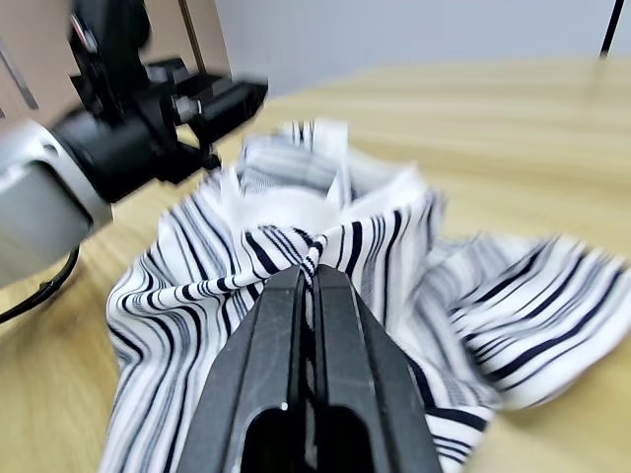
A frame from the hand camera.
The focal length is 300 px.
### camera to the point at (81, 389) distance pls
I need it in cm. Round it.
roughly 16 centimeters

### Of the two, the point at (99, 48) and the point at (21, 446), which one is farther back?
the point at (99, 48)

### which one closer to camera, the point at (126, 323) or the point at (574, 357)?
the point at (574, 357)

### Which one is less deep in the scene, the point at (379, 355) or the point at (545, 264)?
the point at (379, 355)

